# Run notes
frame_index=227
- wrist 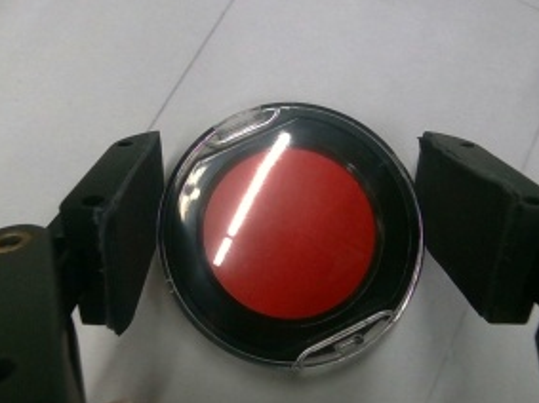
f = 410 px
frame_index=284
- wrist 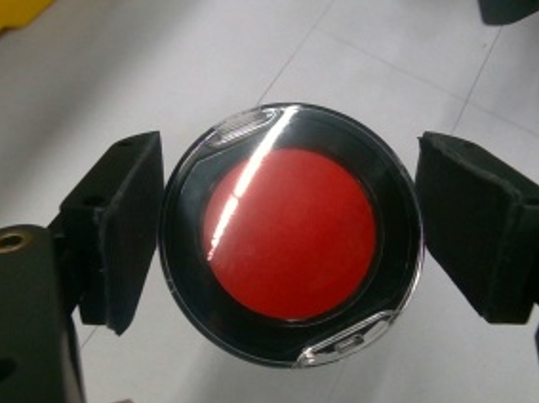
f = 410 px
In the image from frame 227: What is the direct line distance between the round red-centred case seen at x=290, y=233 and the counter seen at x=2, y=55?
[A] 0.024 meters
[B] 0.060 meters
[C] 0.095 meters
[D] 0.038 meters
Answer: [C]
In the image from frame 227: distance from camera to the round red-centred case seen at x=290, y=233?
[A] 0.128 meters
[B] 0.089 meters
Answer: [B]
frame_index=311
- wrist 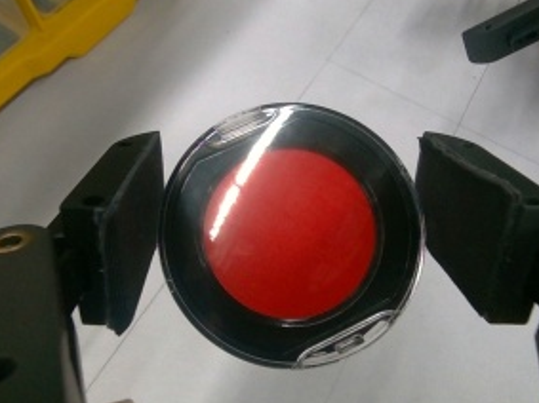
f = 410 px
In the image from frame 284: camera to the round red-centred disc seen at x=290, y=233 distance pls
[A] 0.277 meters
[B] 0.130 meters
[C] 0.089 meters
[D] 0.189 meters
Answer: [C]
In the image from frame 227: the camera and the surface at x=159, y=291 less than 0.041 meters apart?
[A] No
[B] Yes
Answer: [A]
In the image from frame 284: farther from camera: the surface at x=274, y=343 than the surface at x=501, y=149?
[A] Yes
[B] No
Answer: [B]
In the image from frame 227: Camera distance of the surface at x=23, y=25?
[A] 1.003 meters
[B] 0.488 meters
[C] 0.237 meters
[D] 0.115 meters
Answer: [D]
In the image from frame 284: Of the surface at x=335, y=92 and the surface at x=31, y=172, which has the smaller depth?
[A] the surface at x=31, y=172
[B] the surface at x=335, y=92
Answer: [A]
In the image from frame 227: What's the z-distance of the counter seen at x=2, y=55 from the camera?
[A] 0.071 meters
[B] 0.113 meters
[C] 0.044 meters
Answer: [B]
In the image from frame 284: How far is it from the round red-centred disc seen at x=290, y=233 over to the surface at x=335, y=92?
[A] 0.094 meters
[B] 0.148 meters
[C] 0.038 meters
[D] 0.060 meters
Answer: [B]
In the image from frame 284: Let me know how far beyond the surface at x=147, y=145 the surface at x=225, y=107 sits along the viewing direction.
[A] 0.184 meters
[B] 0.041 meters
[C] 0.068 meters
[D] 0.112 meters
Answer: [D]
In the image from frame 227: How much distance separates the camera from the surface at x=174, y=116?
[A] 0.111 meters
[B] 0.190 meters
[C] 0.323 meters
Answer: [A]
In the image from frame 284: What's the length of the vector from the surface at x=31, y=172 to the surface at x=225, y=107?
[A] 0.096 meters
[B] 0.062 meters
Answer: [A]
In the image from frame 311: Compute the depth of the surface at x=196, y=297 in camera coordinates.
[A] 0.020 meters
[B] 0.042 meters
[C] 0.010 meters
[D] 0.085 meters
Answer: [D]
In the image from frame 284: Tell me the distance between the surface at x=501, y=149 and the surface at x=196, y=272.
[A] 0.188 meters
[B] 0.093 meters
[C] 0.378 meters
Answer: [A]
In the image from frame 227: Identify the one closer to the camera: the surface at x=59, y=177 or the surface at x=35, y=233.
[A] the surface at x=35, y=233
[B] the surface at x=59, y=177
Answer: [A]
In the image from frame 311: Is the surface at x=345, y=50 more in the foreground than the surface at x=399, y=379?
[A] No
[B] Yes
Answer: [A]
